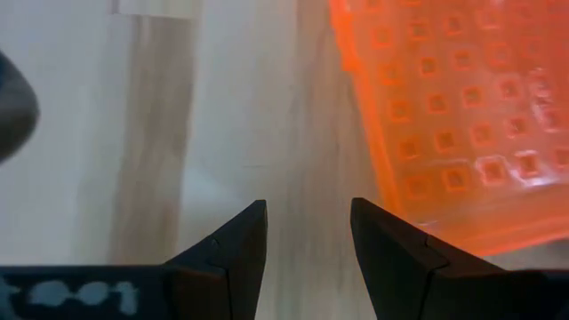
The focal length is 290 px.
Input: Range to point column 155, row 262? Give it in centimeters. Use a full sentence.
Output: The distance from the camera to point column 155, row 262 is 11.9 cm.
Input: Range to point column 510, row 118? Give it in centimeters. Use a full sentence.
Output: The distance from the camera to point column 510, row 118 is 12.8 cm.
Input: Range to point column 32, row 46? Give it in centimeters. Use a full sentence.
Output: The distance from the camera to point column 32, row 46 is 12.7 cm.
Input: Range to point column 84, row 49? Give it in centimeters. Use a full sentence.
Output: The distance from the camera to point column 84, row 49 is 12.8 cm.
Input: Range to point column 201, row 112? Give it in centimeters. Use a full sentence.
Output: The distance from the camera to point column 201, row 112 is 12.6 cm.
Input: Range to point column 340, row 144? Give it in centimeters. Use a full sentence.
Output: The distance from the camera to point column 340, row 144 is 12.7 cm.
